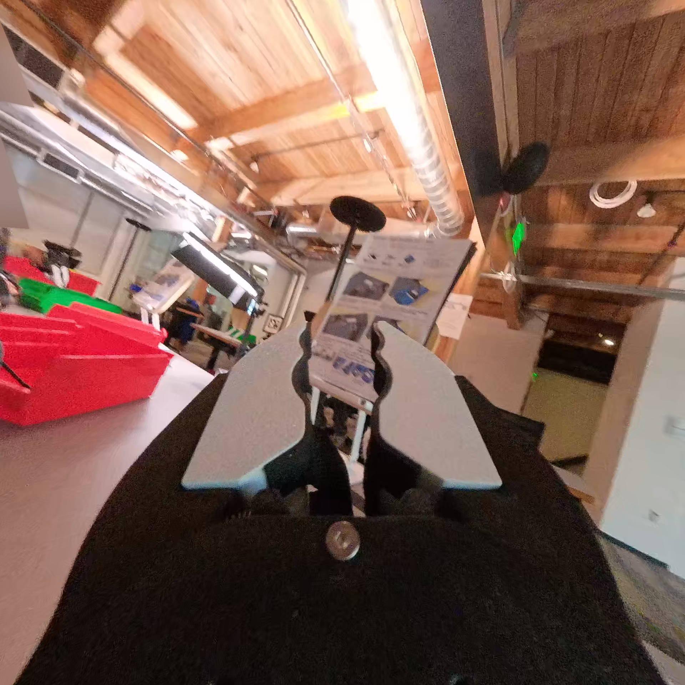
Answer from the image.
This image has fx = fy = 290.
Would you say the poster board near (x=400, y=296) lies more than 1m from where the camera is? Nope
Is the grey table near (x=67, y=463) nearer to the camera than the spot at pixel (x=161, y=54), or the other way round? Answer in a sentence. The grey table near (x=67, y=463) is closest.
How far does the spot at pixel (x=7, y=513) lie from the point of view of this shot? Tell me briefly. 0.25m.
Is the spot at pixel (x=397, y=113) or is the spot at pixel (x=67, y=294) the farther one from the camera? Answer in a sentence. It would be the spot at pixel (x=397, y=113).
